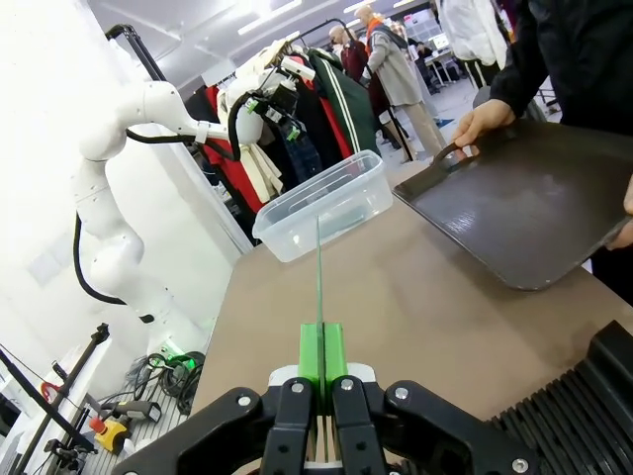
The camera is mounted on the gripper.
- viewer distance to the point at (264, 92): 74.1 centimeters
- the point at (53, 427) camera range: 78.6 centimeters
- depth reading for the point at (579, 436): 19.2 centimeters
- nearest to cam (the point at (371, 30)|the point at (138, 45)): the point at (138, 45)
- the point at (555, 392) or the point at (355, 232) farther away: the point at (355, 232)
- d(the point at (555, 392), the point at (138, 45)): 247.2 centimeters
